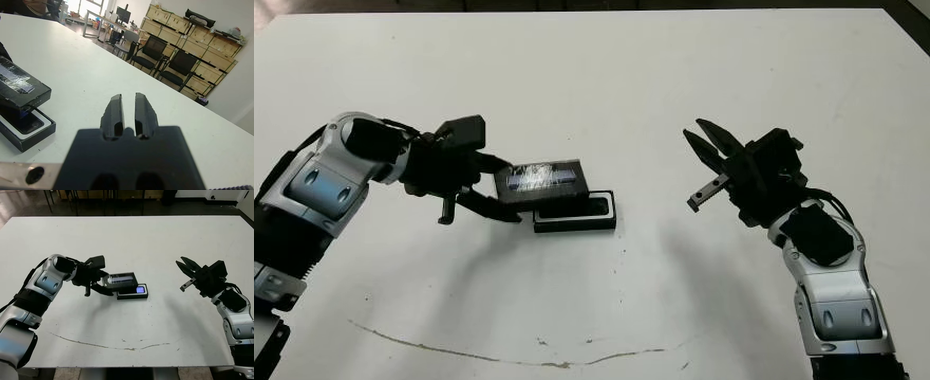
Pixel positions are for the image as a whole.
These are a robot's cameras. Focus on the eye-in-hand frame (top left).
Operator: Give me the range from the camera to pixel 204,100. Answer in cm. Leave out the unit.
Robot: 258.0
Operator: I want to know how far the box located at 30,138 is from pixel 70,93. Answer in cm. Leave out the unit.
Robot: 14.4
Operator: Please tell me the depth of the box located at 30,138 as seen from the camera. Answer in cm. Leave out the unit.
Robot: 14.6
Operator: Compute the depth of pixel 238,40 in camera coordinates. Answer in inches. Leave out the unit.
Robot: 92.6
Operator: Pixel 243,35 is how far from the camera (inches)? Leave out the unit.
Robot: 95.3
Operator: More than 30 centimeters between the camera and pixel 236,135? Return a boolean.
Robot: True
